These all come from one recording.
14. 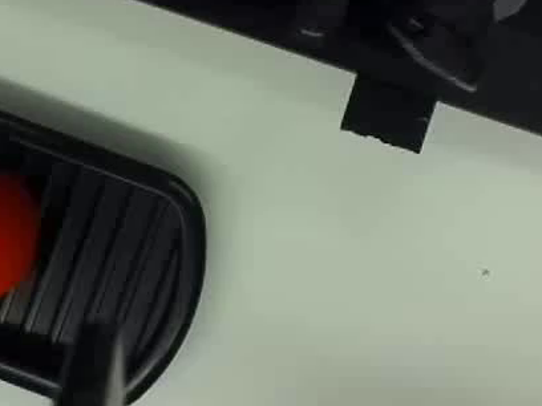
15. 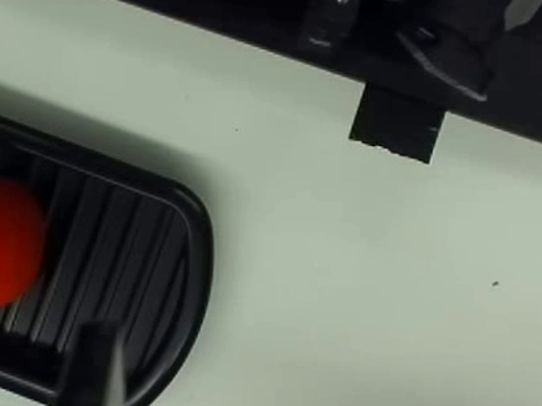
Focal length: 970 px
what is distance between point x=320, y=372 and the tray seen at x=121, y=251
0.142 metres
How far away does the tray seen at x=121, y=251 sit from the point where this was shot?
0.577 metres
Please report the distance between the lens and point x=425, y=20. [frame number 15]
0.469 metres
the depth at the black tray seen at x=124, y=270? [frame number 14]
0.584 metres
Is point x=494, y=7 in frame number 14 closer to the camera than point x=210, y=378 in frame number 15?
Yes
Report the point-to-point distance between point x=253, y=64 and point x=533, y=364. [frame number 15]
0.247 metres
